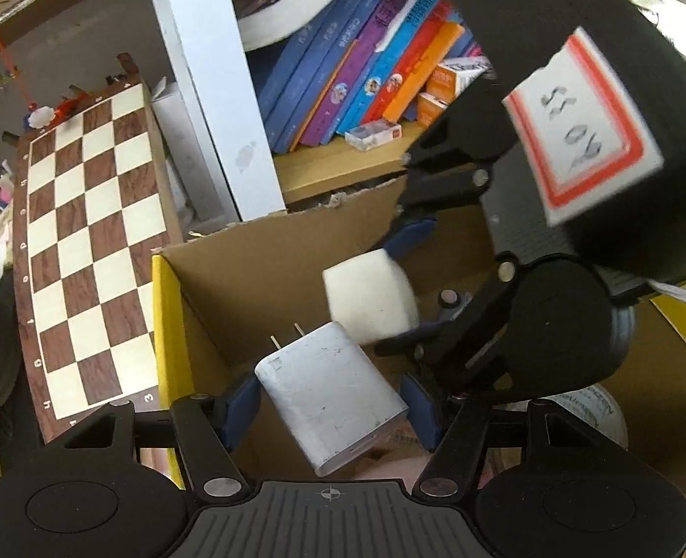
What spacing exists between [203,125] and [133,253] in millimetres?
112

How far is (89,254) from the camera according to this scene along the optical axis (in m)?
0.216

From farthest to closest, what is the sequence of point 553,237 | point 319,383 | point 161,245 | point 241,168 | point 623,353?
point 241,168 > point 161,245 > point 319,383 > point 553,237 > point 623,353

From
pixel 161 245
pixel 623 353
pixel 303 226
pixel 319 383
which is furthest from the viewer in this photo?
pixel 161 245

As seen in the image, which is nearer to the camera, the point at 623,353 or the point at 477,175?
the point at 623,353

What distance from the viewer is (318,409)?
4.96 inches

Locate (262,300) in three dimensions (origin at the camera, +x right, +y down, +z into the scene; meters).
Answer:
(-0.049, 0.013, 0.221)

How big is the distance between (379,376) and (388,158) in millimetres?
272

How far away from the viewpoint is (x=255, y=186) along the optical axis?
29.1cm

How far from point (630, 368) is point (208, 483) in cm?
22.6

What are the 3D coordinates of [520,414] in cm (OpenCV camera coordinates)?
(4.9, 3.7, 8.8)

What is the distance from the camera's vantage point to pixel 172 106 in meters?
0.280

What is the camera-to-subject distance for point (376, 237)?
22.1 cm

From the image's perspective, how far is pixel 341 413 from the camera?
125 millimetres

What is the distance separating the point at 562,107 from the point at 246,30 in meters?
0.274

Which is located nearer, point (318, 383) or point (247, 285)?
point (318, 383)

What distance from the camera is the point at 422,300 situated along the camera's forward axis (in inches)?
9.41

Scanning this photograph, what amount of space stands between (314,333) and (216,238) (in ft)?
0.252

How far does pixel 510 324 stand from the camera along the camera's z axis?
0.382 ft

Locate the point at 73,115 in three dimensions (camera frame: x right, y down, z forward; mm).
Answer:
(-244, -152, 245)

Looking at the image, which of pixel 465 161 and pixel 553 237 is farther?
pixel 465 161

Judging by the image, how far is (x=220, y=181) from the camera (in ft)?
0.969
